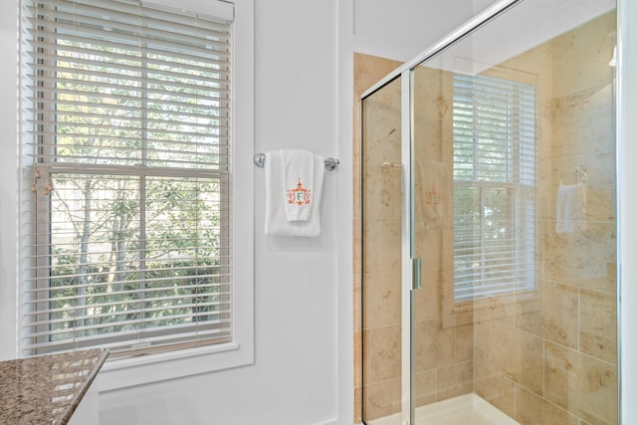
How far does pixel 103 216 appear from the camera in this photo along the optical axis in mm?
1277

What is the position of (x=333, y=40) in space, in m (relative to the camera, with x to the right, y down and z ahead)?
(0.08, -0.85, 1.62)

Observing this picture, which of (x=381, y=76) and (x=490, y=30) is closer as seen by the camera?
(x=490, y=30)

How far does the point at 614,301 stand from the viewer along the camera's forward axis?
827mm

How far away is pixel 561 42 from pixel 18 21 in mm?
1848

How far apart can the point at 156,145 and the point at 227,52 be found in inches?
20.2

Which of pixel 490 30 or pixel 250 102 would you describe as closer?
pixel 490 30

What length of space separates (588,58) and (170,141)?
1452mm

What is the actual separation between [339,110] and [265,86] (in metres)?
0.38

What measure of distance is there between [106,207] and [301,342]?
3.34 feet

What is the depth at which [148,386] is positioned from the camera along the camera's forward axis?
1316mm

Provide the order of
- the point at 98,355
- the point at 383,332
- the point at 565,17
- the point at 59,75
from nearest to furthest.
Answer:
1. the point at 98,355
2. the point at 565,17
3. the point at 59,75
4. the point at 383,332

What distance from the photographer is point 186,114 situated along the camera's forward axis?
1.38 m

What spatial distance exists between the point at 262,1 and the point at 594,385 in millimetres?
1959

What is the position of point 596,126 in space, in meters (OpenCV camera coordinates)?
(0.78, -0.24, 0.93)

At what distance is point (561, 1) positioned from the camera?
102 cm

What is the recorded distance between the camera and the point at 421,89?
4.52 feet

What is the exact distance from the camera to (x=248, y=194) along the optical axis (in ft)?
4.82

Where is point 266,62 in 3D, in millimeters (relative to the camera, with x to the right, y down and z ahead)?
(-237, -682, 1499)

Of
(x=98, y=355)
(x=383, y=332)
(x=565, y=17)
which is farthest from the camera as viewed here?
(x=383, y=332)

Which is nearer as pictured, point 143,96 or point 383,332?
point 143,96

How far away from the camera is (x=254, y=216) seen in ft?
4.89

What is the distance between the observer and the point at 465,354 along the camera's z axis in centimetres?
151
